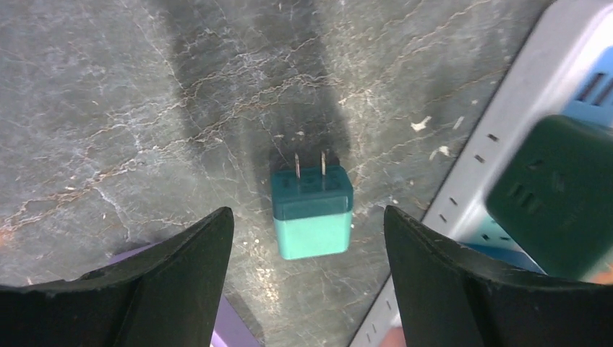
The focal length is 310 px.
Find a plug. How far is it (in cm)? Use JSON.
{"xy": [311, 189], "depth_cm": 15.5}
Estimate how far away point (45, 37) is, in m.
0.120
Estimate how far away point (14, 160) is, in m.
0.144
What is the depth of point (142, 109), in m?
0.141
